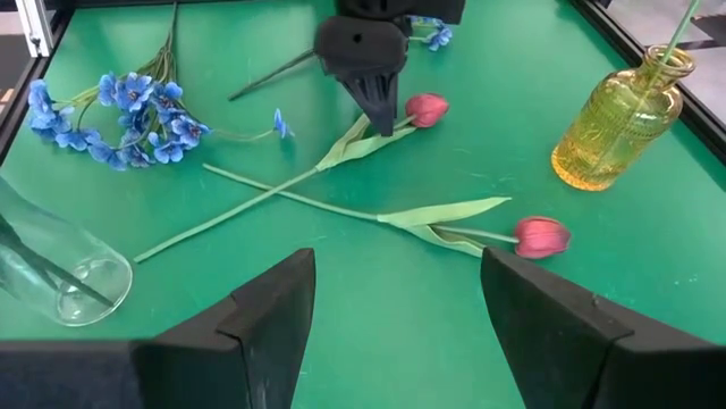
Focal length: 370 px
[request] Exercise: find the lateral displacement from the fingertips to the red tulip at column 427, row 106. Answer in a sentence.
[reply] My estimate is 0.059 metres right.
[request] How far must the fingertips go to be at the vase at column 633, row 106? Tell me briefly.
[reply] About 0.292 metres from the vase at column 633, row 106.
[request] What vertical jog, in the gripper's frame, puts the fingertips in line with the red tulip at column 427, row 106? Tell me briefly.
[reply] About 0.017 metres up.
[request] What forward advance puts the fingertips level with the red tulip at column 427, row 106? Tell me briefly.
[reply] Roughly 0.294 metres.
